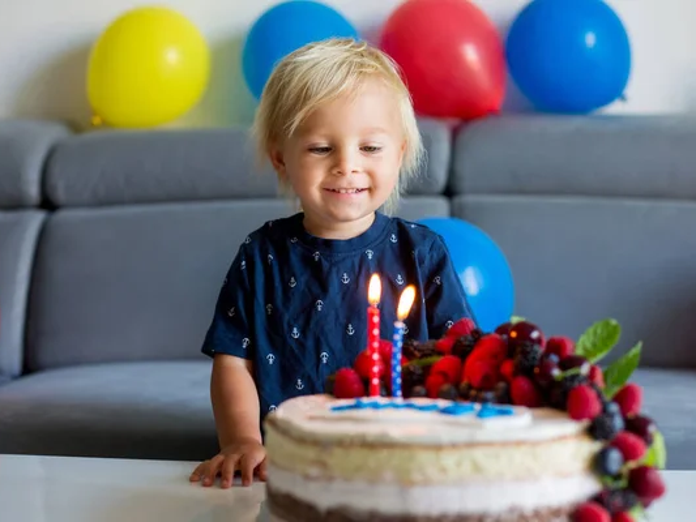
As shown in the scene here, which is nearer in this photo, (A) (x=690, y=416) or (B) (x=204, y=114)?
(A) (x=690, y=416)

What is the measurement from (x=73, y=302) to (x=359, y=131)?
4.99 feet

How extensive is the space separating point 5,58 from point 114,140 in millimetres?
717

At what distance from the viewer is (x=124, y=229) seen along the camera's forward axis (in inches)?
110

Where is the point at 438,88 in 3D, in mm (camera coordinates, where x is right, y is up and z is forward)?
(242, 465, 2856)

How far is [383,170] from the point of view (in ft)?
4.82

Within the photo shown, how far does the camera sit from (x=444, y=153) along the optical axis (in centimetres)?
272

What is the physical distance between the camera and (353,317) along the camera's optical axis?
5.16 feet

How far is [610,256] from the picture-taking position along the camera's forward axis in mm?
2580

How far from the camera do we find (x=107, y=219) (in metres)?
2.83

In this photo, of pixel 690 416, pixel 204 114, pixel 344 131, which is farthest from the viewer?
pixel 204 114

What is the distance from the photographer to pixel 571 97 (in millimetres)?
2875

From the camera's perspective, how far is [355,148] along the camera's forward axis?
1449 millimetres

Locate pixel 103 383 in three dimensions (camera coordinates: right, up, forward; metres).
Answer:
(-0.54, -0.27, 2.36)

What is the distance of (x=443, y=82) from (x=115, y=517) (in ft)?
6.55

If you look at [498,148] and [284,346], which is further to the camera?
[498,148]

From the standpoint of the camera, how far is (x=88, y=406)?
2155mm

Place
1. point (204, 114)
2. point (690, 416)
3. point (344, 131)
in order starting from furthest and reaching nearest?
point (204, 114) → point (690, 416) → point (344, 131)

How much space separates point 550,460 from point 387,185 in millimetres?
715

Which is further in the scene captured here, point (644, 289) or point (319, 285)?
point (644, 289)

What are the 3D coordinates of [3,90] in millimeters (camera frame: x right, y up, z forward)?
(-1094, 541, 3387)

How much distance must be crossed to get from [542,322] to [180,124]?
1.38 metres

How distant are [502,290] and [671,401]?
0.42m
